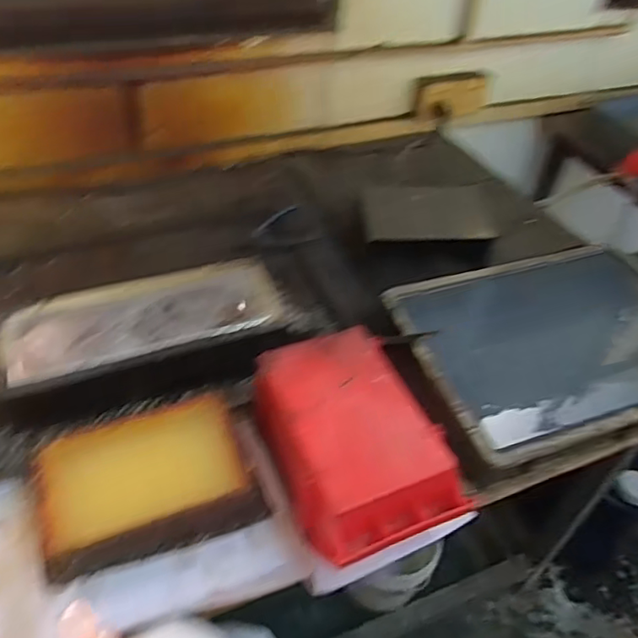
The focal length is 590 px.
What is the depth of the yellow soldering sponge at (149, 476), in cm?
61.8
